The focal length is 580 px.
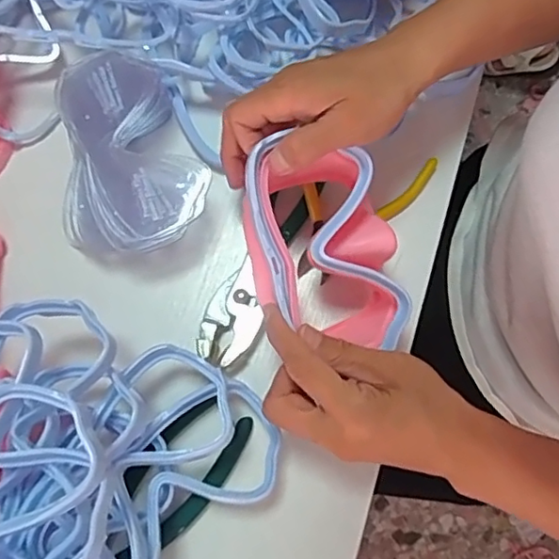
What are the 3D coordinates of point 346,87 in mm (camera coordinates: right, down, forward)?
(37, -107, 317)

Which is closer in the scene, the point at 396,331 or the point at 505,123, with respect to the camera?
the point at 396,331

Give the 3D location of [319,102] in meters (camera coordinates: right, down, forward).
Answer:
(0.022, -0.100, 0.321)

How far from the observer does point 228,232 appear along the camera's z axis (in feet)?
1.417

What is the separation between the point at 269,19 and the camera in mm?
439

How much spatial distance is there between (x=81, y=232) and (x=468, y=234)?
0.311 metres

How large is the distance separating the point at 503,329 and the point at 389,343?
0.129 meters

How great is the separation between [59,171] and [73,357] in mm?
145

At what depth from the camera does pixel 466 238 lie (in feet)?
1.624

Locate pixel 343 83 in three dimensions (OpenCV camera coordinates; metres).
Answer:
(0.036, -0.110, 0.317)

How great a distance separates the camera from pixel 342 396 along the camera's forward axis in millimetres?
317

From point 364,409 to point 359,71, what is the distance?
18.7 cm

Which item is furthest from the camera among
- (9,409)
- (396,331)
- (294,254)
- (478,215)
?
(478,215)

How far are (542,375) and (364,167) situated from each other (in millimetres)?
189

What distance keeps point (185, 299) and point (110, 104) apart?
14.4 centimetres

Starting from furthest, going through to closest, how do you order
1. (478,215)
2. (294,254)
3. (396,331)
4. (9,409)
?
(478,215), (294,254), (396,331), (9,409)

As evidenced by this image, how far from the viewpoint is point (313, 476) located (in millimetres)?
394

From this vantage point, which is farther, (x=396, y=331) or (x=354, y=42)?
(x=354, y=42)

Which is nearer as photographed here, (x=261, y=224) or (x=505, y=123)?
(x=261, y=224)

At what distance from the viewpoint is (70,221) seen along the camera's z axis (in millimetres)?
420

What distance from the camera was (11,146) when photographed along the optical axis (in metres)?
0.448

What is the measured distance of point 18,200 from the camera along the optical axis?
0.447 metres

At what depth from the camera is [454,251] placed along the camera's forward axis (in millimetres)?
508
